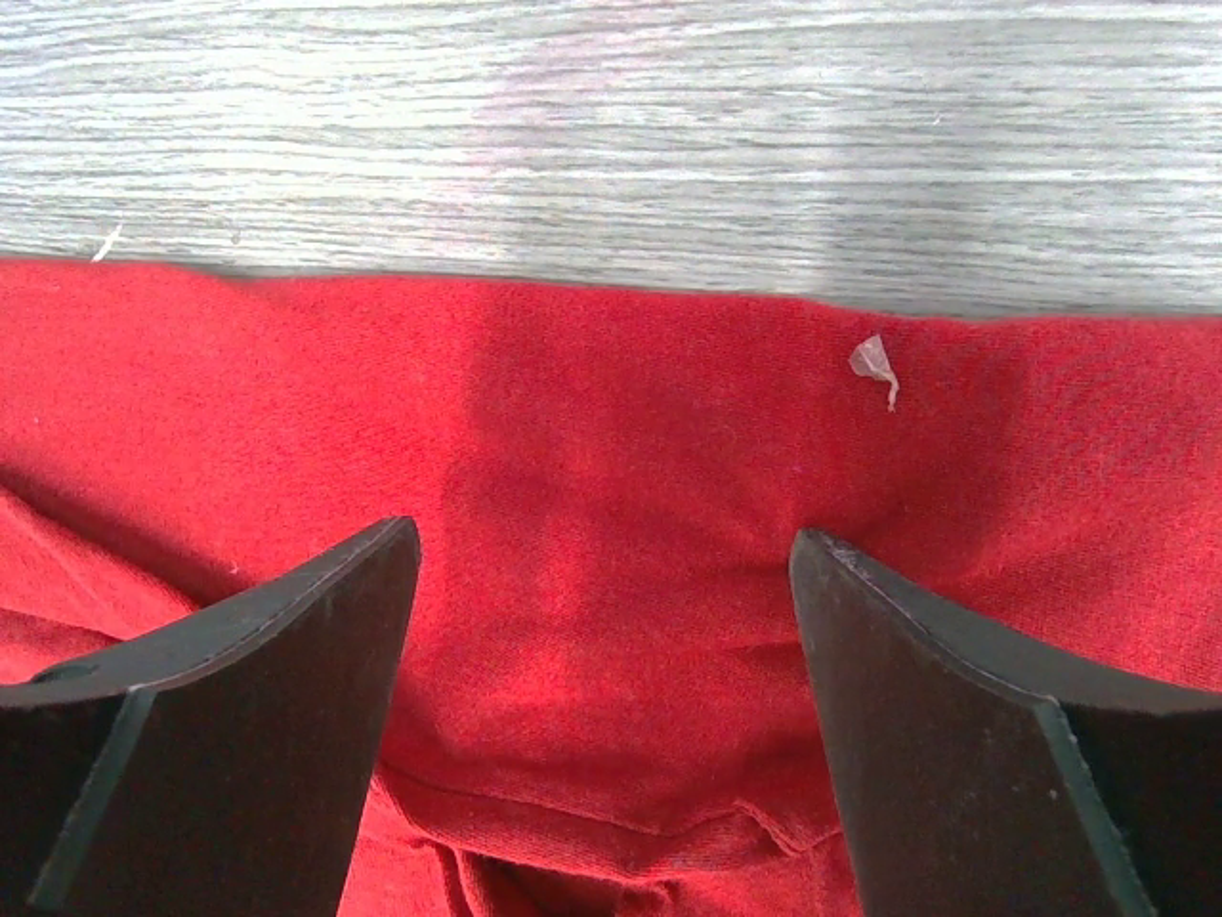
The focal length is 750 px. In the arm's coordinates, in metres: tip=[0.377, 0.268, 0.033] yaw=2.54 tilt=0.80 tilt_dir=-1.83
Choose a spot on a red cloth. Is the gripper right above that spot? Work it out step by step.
Red cloth: pixel (608, 459)
Where the gripper would land: (613, 538)
Error right in the image ≈ -0.001 m
Error up in the image ≈ 0.017 m
Image right, in the arm's axes = (cos(yaw), sin(yaw)) = (cos(2.54), sin(2.54)) = (-0.824, 0.566)
Image up, in the arm's axes = (-sin(yaw), cos(yaw)) = (-0.566, -0.824)
Move = error right × image right + error up × image up = -0.001 × (-0.824, 0.566) + 0.017 × (-0.566, -0.824) = (-0.009, -0.015) m
New position = tip + move = (0.377, 0.268) + (-0.009, -0.015) = (0.368, 0.253) m
Distance to move = √((-0.009)² + (-0.015)²) = 0.017 m
Lined up (within 0.02 m)? 0.017 < 0.02, so yes
